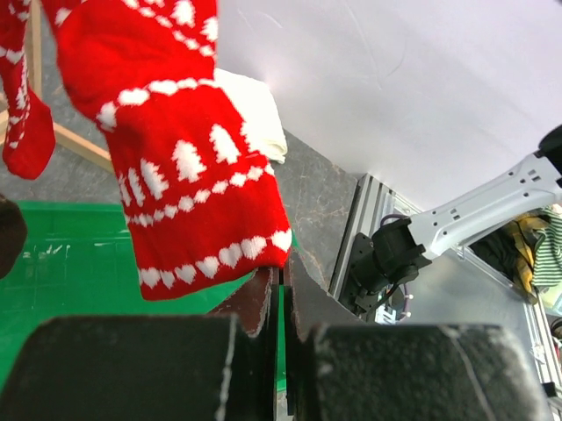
### Checking: how far is point (447, 239) from my camera right now, in m? Tell me briefly.
Close to 0.476 meters.

### How far back from the lens is point (446, 253), in m? Tell me briefly.
About 0.819 meters.

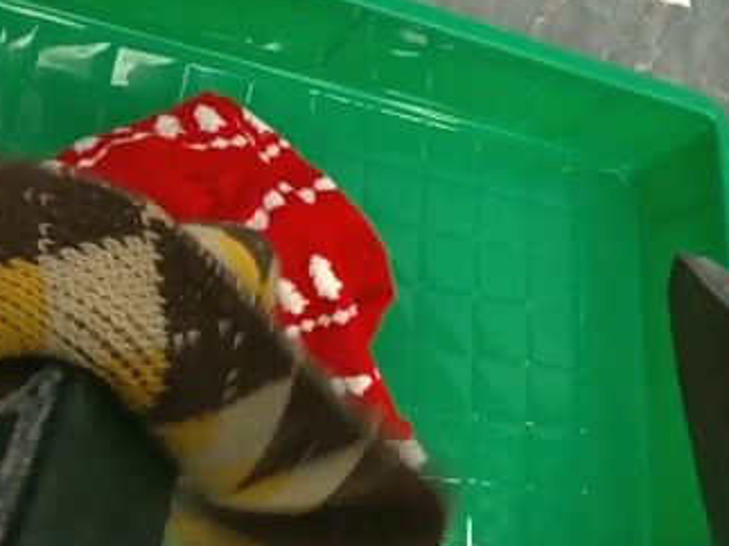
### Checking: how far is point (380, 98) from my camera right now, in m? Tell me briefly.
Close to 0.387 meters.

### How far back from the lens is point (378, 95), in m? Tell me briefly.
About 0.386 meters.

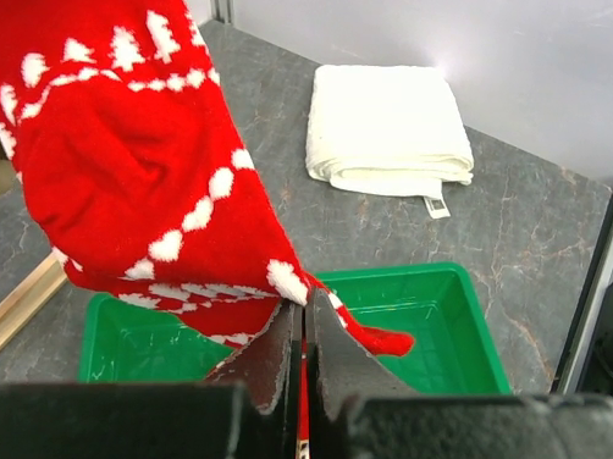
### Checking: how far is point (127, 203) from my camera right now, in m? Tell me briefly.
Close to 0.134 meters.

### How far back from the lens is point (127, 313), in m? Tell me briefly.
About 0.468 meters.

